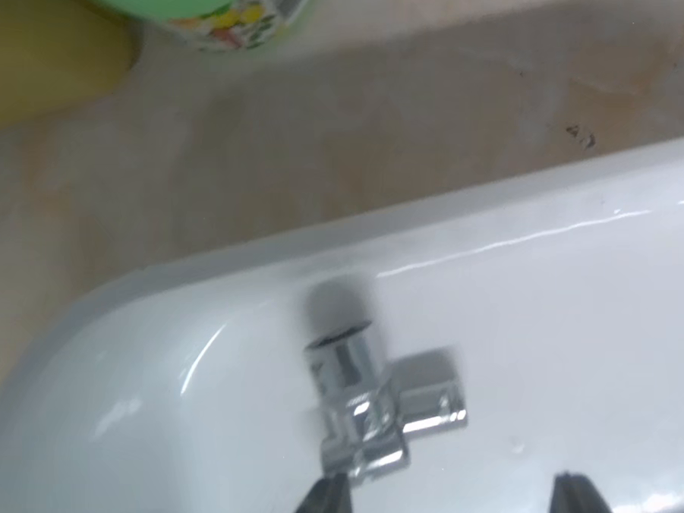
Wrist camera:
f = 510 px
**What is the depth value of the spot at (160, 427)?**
19.4 cm

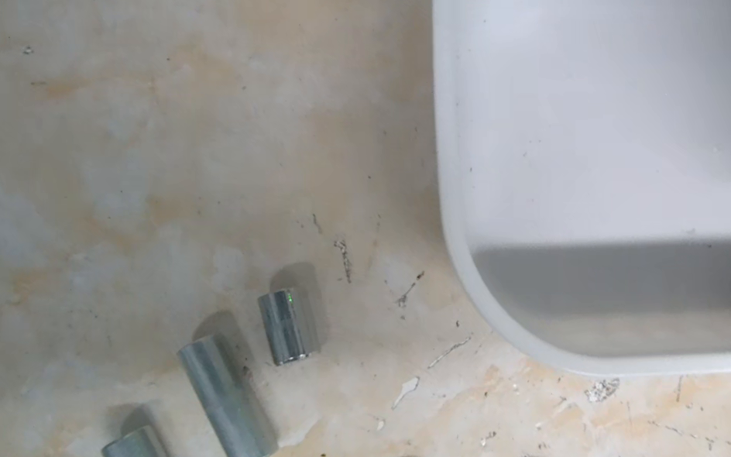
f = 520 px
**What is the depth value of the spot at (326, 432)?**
20.9 cm

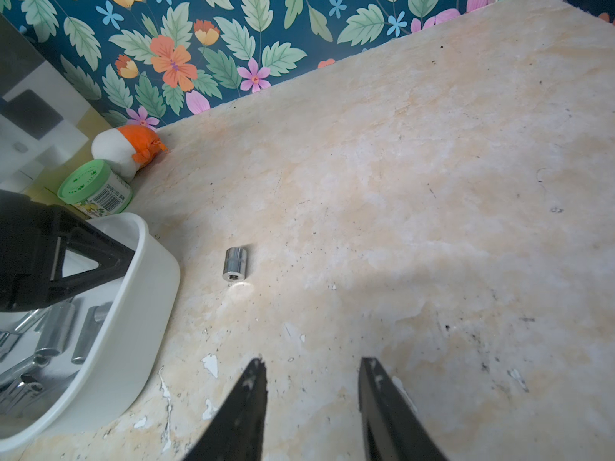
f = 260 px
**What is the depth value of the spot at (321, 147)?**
31.5 cm

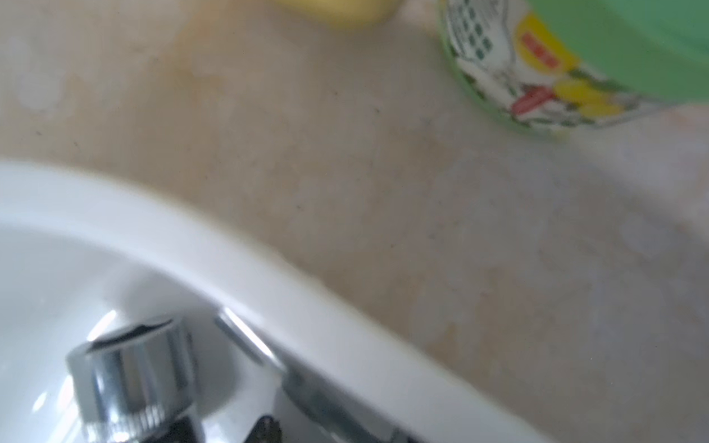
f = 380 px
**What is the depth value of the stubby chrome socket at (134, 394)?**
8.1 cm

